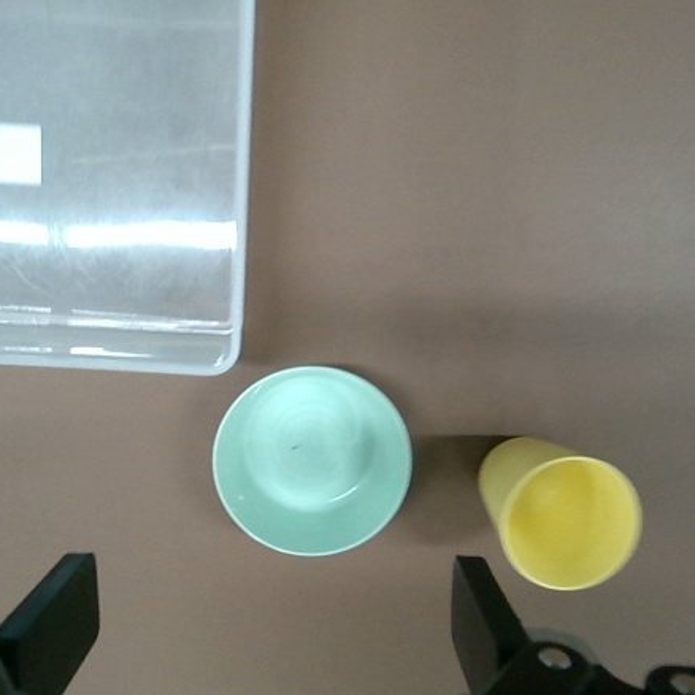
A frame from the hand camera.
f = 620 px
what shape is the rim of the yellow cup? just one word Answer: round
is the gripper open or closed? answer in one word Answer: open
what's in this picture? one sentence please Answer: a pale green bowl, a yellow cup and part of a clear plastic container sit on a brown surface, with two black gripper fingers at the bottom edge.
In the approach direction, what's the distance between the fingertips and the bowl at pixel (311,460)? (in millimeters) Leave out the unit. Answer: 251
